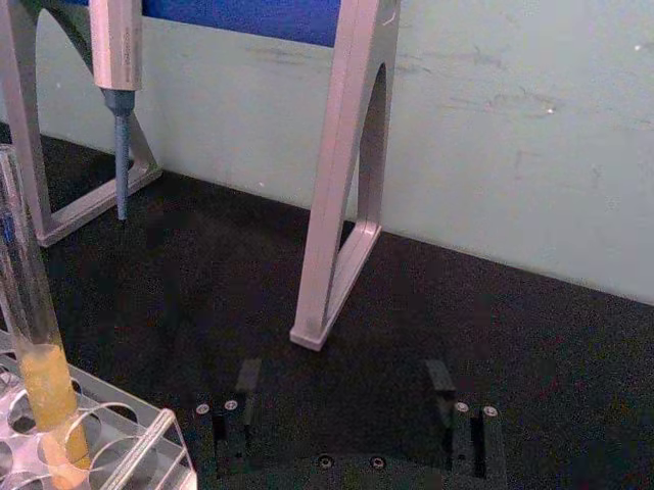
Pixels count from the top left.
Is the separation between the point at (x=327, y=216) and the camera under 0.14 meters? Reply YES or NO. NO
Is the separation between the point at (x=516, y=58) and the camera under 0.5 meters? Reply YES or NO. YES
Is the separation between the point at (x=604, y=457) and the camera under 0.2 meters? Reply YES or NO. NO
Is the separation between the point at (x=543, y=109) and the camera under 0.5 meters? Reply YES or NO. YES
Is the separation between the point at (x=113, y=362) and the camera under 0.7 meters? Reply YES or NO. YES
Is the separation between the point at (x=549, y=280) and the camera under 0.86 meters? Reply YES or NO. YES
